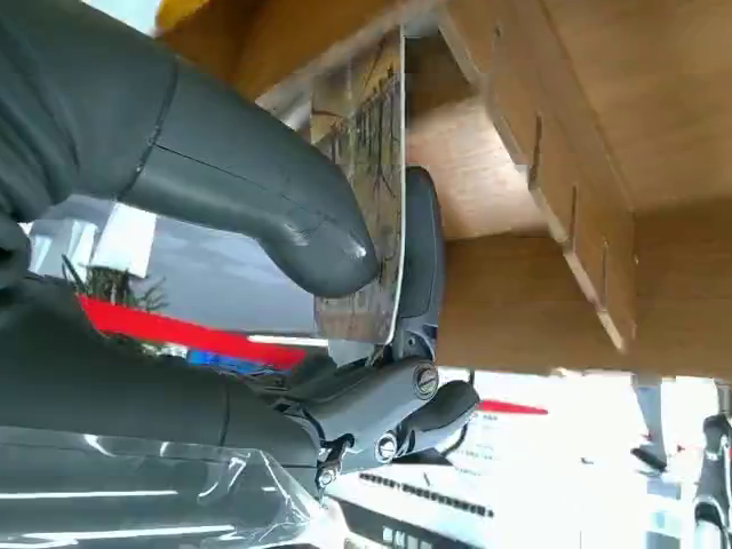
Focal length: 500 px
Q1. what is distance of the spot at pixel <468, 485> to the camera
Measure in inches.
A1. 203.6 inches

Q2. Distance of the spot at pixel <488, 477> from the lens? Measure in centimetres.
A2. 507.5 centimetres

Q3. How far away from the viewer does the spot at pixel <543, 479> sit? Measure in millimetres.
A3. 4807 millimetres

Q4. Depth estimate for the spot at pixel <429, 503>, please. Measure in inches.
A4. 211.0 inches

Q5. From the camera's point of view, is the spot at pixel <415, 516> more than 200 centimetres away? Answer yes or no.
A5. Yes

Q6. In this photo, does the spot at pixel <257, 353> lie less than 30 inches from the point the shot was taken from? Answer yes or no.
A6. No

